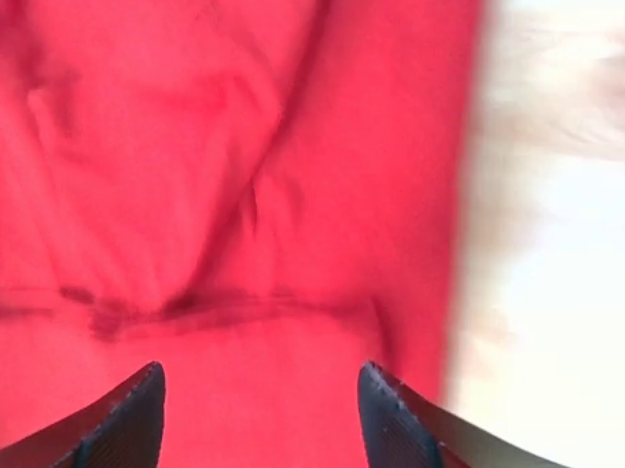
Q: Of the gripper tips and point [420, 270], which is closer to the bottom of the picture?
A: the gripper tips
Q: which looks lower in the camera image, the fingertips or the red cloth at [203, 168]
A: the fingertips
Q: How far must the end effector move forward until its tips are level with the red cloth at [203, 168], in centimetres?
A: 8.8
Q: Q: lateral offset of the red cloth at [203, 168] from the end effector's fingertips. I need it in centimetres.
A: left: 2.2
